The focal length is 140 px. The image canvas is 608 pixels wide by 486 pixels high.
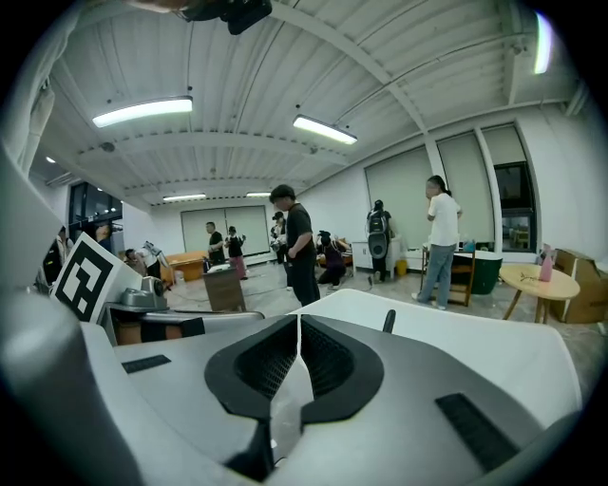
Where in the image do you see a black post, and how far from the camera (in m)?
(387,320), 0.301 m

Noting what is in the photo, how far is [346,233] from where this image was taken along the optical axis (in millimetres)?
3892

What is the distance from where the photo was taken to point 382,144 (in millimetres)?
2426

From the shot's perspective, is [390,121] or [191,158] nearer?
[390,121]

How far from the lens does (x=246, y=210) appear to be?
17.005 feet

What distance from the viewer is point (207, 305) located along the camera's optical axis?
2.22 metres

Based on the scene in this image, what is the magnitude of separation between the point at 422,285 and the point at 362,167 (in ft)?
9.66

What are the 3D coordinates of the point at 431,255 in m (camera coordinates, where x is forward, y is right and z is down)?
(1.309, 1.457, 0.135)

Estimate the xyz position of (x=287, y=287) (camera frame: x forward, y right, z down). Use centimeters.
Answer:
(288.4, -32.8, 89.2)

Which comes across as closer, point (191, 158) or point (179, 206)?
point (191, 158)

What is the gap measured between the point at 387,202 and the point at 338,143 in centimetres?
166.9

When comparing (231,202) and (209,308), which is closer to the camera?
(209,308)

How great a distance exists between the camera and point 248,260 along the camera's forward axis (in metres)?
5.15

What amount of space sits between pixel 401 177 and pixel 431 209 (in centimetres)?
184.1

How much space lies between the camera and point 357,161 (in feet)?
10.66

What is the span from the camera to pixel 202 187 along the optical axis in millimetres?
3131

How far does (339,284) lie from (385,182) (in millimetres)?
2474

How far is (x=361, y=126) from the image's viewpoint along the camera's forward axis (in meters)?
2.04
